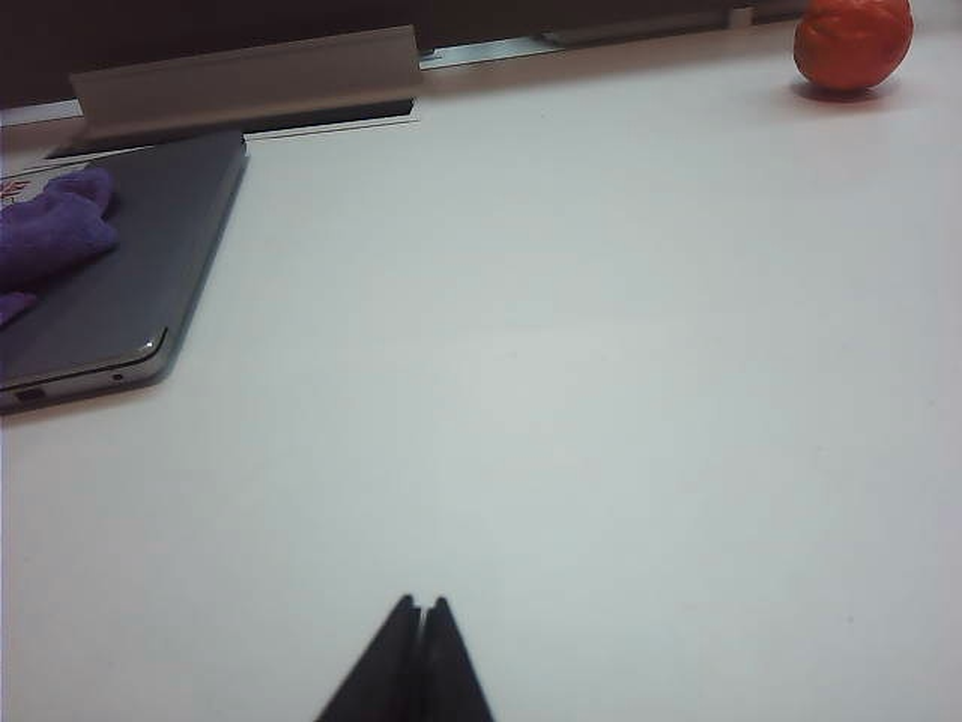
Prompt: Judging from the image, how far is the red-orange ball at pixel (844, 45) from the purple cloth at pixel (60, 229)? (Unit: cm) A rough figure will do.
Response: ~53 centimetres

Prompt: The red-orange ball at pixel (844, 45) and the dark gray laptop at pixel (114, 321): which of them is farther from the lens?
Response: The red-orange ball is farther.

